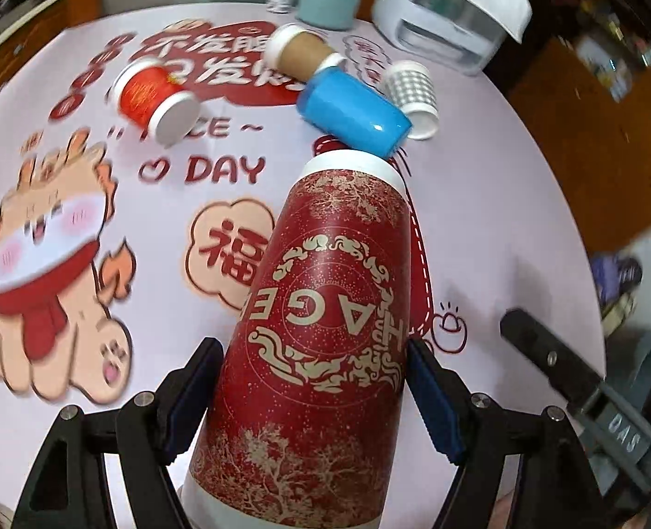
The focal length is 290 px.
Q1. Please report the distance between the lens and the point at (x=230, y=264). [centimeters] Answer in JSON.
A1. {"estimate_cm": 20.5}

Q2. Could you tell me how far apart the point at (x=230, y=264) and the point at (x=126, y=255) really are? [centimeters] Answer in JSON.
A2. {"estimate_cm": 8.7}

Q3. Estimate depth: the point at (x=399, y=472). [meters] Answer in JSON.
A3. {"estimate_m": 0.178}

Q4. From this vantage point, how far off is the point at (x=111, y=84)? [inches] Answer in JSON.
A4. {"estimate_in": 9.5}

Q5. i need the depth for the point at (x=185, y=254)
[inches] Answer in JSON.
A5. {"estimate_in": 7.8}

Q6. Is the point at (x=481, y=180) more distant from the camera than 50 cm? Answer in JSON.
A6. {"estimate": false}

